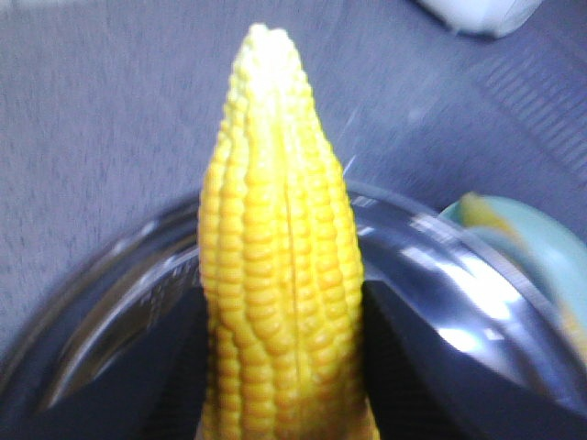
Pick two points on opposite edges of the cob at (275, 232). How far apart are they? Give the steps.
Real span ≈ 3.8 cm
Edges: (198, 234), (355, 230)
Apparent span = √((355 − 198)² + (234 − 230)²) = 157 px
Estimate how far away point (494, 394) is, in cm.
6.8
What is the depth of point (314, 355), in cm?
8.2
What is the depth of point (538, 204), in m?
0.461
